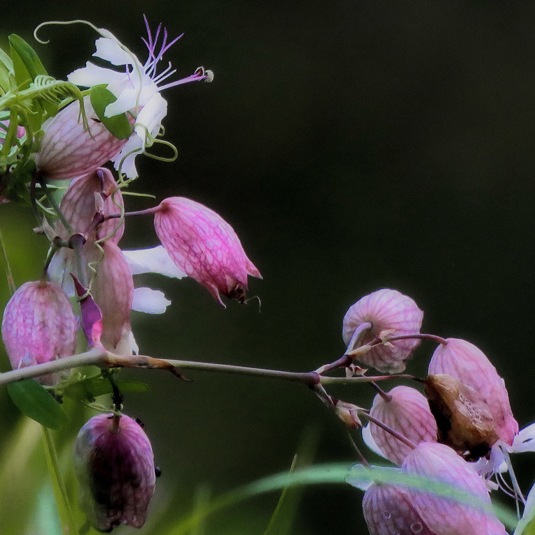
Tell me the distance from the viewpoint to the seed pod @ [451, 509]. Answer in cm.
19.5 cm
I'm wondering how far the flower bud cluster @ [446, 455] is from the seed pod @ [451, 509]. Answer in cm.
0.8 cm
Tell me the distance from the viewpoint to the flower bud cluster @ [446, 455]. Answer in cm.
19.2 cm
Checking: how far is the dried brown calyx @ [461, 416] from my camera right now? Answer in cm.
19.3 cm
please estimate depth for the point at [88, 281]
Answer in cm.
20.3 cm
